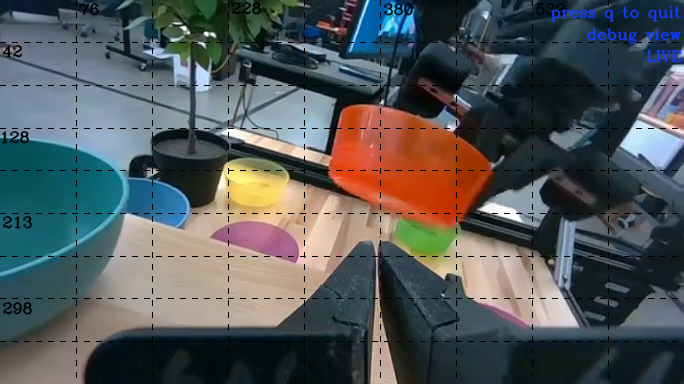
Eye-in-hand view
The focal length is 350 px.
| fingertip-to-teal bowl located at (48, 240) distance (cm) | 25.7 |
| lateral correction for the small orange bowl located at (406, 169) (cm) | right 2.7 |
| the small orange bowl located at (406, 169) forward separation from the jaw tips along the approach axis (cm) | 10.5 |
